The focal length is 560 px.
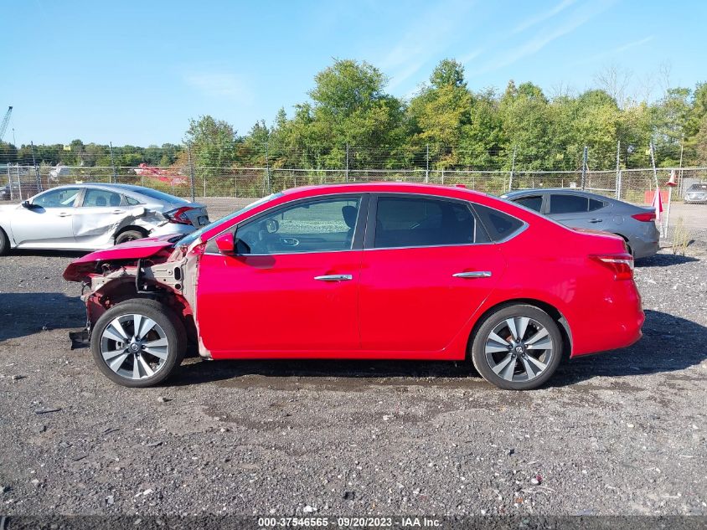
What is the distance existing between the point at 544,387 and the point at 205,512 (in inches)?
114

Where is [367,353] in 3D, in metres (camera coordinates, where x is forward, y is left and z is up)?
(4.45, -0.11, -0.71)

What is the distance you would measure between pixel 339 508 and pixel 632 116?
5359cm

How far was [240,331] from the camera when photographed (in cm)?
438

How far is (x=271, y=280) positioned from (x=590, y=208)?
7.79 m

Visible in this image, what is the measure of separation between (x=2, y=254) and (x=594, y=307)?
1099 centimetres

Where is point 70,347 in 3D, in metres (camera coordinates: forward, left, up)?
(5.50, 2.78, -0.81)

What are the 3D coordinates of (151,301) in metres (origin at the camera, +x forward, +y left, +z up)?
(4.48, 1.62, -0.29)

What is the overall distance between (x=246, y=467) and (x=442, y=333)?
1.83 meters

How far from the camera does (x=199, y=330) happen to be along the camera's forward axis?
443cm

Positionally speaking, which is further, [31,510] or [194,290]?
[194,290]

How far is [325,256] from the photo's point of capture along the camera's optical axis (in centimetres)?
437

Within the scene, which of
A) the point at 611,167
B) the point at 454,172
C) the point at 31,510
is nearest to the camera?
the point at 31,510

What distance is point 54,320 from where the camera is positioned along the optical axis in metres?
6.59

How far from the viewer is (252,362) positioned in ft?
17.0

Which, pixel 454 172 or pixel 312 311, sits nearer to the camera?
pixel 312 311

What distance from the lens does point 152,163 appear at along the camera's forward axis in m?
30.1

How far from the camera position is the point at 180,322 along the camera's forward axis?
4.51 m

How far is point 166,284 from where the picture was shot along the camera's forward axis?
4.55 m

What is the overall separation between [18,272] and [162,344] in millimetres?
6571

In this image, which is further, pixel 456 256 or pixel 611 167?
pixel 611 167

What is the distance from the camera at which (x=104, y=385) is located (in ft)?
15.1

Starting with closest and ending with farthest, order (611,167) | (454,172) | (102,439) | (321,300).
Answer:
(102,439)
(321,300)
(454,172)
(611,167)
